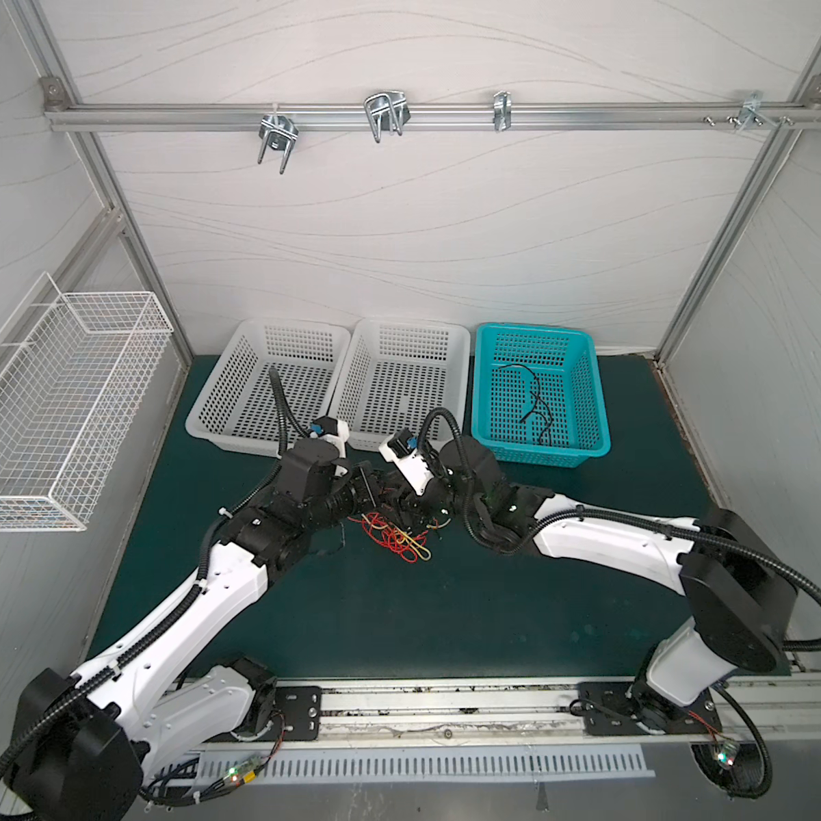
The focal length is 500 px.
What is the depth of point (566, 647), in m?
0.836
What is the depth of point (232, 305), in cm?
115.5
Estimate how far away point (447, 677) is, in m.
0.792
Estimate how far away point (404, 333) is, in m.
1.189
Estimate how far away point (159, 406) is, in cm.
115.5
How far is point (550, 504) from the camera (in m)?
0.619
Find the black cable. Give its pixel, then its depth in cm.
(539, 399), 115.9 cm
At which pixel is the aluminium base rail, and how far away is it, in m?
(391, 704), 0.766 m
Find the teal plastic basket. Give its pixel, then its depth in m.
(540, 393), 1.166 m
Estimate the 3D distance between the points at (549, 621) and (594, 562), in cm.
32.5
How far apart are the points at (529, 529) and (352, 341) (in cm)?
67.0
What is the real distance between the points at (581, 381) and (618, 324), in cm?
19.5
